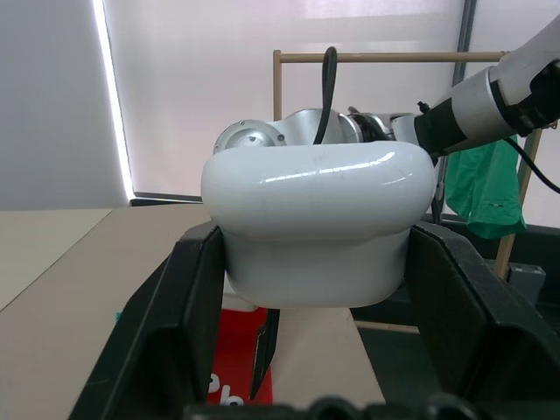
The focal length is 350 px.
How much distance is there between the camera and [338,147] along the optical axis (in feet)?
0.267

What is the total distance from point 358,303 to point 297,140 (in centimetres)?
20.3

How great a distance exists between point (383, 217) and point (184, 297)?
45 mm

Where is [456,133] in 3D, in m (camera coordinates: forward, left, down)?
(0.307, -0.158, -0.070)

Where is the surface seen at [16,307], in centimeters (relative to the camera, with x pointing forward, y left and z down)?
(37.8, 29.4, 10.7)

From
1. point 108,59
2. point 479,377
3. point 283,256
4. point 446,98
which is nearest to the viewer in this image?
point 479,377

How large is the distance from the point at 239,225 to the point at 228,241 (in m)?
0.014

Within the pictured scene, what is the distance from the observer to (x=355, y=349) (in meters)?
0.314

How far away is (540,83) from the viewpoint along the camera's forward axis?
25.3cm

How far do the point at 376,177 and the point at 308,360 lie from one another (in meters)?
0.267

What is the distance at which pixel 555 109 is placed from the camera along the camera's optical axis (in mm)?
256

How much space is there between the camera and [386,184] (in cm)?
7.4

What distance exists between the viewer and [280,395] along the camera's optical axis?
266 mm

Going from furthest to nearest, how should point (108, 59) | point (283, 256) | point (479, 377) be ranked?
1. point (108, 59)
2. point (283, 256)
3. point (479, 377)

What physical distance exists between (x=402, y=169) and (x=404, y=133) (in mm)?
262

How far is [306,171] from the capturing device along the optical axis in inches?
3.01

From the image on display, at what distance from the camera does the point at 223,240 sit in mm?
94

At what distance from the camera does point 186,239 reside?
0.085 metres

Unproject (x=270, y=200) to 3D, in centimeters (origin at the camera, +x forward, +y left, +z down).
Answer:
(7.6, 0.2, -0.2)

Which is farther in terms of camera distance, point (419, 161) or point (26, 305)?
point (26, 305)

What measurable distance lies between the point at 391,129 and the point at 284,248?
25.5 centimetres

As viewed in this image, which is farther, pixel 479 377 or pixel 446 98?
pixel 446 98

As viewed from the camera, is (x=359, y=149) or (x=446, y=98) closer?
(x=359, y=149)
